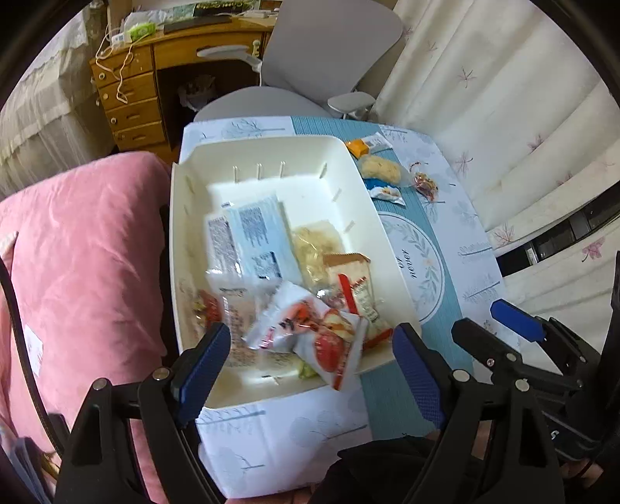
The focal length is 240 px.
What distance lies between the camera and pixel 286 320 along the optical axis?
209 millimetres

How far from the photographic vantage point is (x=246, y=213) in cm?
30.6

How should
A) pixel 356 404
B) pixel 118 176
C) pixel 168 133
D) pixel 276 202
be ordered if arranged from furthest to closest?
pixel 168 133
pixel 118 176
pixel 276 202
pixel 356 404

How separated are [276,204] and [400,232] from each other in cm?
21.7

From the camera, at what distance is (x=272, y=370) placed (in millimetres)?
241

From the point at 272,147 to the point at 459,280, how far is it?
1.315 feet

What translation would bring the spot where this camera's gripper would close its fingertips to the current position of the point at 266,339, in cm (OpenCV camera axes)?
(-3.7, 3.2, 7.0)

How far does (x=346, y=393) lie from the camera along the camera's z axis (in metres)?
0.275

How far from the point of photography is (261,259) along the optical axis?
0.955 ft

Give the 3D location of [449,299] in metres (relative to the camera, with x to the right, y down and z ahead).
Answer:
(0.249, 0.064, 0.366)

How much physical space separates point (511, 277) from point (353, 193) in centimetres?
44.2

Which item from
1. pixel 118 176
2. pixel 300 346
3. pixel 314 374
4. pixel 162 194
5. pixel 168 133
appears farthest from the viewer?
pixel 168 133

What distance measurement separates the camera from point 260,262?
28.9cm

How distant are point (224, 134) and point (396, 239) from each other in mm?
380

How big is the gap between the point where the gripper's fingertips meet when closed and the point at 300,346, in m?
0.089

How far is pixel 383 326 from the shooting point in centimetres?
27.5

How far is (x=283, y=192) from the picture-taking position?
0.368 meters

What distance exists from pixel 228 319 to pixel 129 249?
1.231 feet

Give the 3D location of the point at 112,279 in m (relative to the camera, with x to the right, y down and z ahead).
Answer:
(-0.404, 0.034, 0.369)

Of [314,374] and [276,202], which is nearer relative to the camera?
[314,374]

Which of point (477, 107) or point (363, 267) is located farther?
point (477, 107)

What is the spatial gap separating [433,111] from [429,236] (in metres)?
0.381

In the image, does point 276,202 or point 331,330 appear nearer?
point 331,330

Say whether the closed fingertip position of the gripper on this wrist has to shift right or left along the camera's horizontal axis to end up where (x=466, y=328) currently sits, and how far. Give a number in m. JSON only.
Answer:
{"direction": "right", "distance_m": 0.094}

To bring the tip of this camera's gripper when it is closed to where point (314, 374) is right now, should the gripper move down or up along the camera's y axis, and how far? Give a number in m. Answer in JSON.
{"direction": "down", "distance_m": 0.082}

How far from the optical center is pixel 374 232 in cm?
29.1

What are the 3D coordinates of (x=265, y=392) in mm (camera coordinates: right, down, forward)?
(-43, 129, 211)
